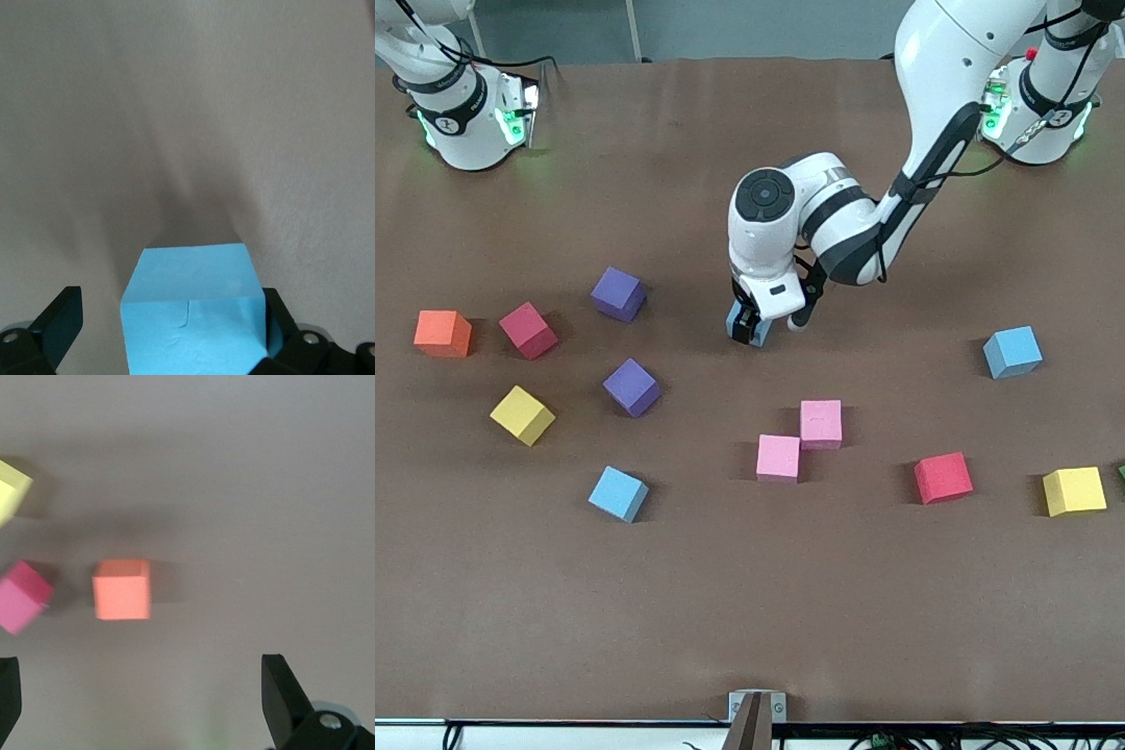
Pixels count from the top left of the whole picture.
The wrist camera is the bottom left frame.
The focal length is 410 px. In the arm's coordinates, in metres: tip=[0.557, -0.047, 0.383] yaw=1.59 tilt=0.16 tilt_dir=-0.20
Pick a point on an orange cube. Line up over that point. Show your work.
Orange cube: at (121, 589)
Going straight down, the gripper lands at: (167, 479)
Gap right in the picture ~ -0.058 m
Gap up in the picture ~ -0.130 m
Picture right, in the arm's axes = (cos(yaw), sin(yaw)) = (cos(1.59), sin(1.59)) = (-0.019, 1.000)
Picture up, in the arm's axes = (-sin(yaw), cos(yaw)) = (-1.000, -0.019)
Move = gap right * picture right + gap up * picture up = -0.058 * (-0.019, 1.000) + (-0.130) * (-1.000, -0.019) = (0.131, -0.056) m
New position = tip + move = (0.557, -0.047) + (0.131, -0.056) = (0.688, -0.103) m
Length of the move = sqrt(0.131**2 + (-0.056)**2) = 0.142 m
Lined up before the move (within 0.02 m)? 0.142 >= 0.02, so no
